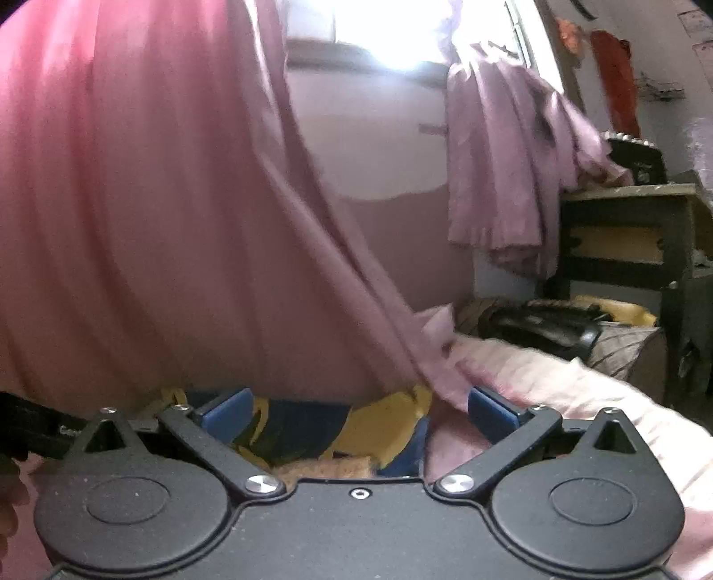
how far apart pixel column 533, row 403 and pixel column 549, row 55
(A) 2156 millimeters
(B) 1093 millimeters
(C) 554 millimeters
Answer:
(B)
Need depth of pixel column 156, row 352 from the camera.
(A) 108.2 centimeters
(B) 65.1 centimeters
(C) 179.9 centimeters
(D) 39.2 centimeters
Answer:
(D)
